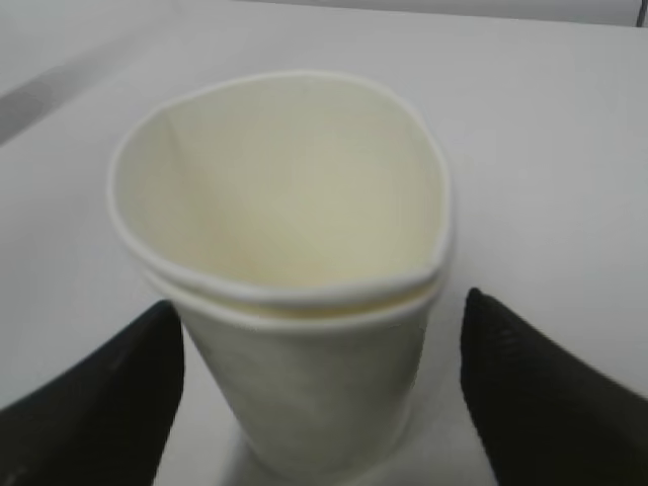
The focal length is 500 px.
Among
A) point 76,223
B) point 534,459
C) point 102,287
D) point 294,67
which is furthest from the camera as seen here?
point 294,67

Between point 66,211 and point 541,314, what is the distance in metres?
0.22

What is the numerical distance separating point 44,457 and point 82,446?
0.01 metres

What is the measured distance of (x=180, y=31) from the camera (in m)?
0.42

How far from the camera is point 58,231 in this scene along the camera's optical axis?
9.43 inches

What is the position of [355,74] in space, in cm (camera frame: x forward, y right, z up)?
(32.5, 1.9, 9.8)

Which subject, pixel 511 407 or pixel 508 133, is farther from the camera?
pixel 508 133

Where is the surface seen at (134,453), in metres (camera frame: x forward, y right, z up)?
(0.092, -0.035, -0.042)

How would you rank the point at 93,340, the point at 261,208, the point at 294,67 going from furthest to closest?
the point at 294,67 → the point at 93,340 → the point at 261,208

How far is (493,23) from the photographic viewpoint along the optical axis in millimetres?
356

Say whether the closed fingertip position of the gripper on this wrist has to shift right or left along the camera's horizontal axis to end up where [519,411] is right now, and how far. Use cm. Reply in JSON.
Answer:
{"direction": "right", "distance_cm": 3.6}

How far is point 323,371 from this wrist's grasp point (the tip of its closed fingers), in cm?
2.8

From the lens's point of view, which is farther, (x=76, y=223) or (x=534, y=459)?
(x=76, y=223)

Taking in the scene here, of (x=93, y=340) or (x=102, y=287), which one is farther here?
(x=102, y=287)

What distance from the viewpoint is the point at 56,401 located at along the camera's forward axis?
0.252ft

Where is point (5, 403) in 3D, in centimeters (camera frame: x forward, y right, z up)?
(17.0, -10.9, -6.1)

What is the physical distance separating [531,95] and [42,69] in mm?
364

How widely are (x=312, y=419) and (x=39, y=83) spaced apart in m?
0.37

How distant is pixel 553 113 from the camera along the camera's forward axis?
26.3 cm

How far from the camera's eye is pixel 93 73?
1.241 feet

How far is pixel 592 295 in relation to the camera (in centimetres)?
17.5

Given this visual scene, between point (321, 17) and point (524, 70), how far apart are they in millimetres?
181

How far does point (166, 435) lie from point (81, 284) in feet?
0.41

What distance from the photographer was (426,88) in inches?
11.80

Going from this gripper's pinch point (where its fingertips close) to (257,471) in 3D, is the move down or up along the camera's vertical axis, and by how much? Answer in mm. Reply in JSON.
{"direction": "down", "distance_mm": 45}

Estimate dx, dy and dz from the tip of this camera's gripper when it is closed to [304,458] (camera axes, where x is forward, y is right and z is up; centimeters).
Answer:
(0.4, -0.4, -3.3)

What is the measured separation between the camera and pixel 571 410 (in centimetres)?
7.4
